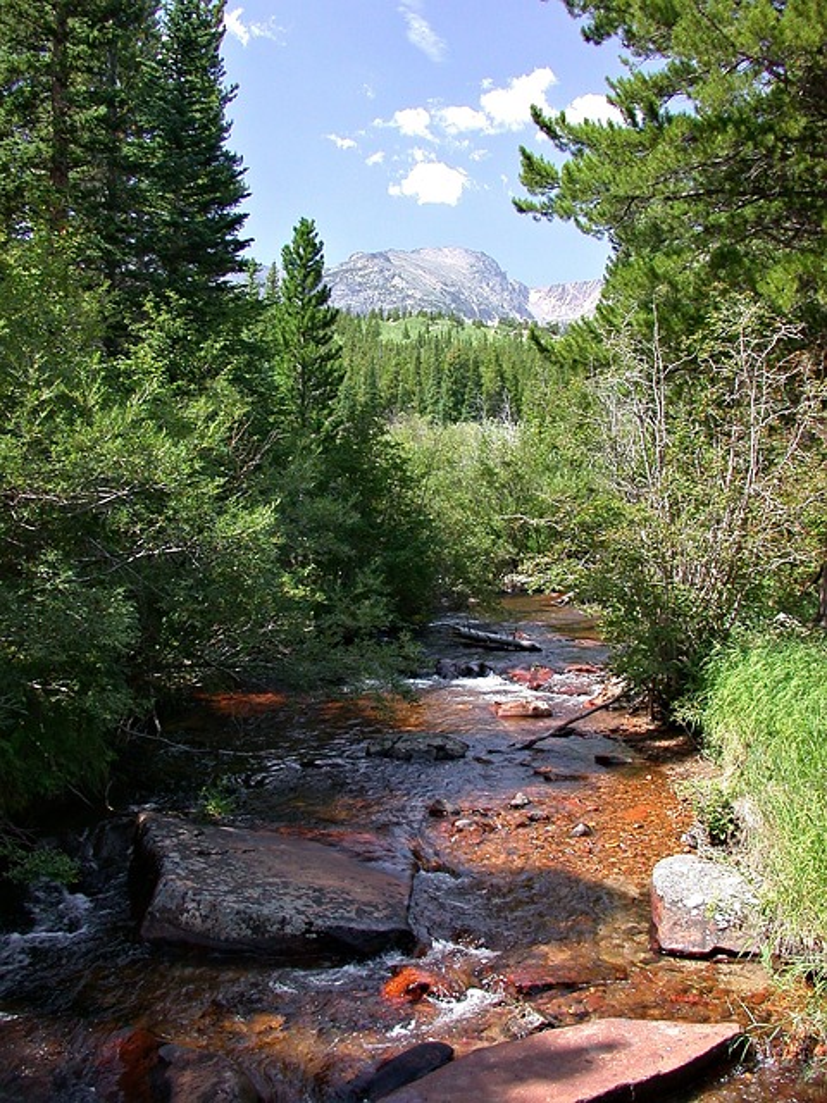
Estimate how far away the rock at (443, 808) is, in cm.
880.1
